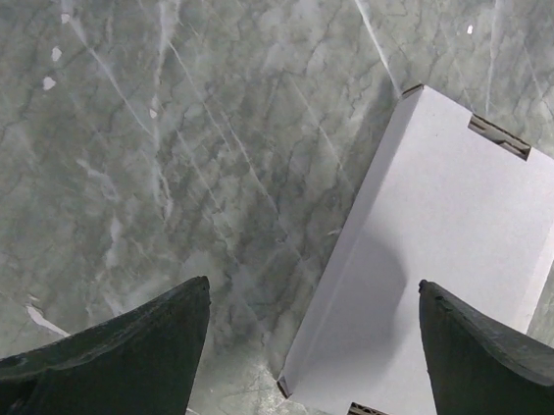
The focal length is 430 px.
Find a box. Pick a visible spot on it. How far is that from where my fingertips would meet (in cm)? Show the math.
Where the fingertips would meet: pixel (312, 288), depth ~ 14.9 cm
Box: pixel (457, 221), depth ~ 16.8 cm
Forward = object depth - fingertip depth = 16.8 - 14.9 = 1.9 cm
Right of the fingertips ~ 5.7 cm
Down from the fingertips ~ -2.4 cm
Distance = sqrt(forward**2 + right**2 + down**2) = sqrt(1.9**2 + 5.7**2 + (-2.4)**2) = 6.5 cm
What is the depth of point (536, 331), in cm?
22.1
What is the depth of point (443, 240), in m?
0.167
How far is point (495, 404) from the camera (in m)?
0.081
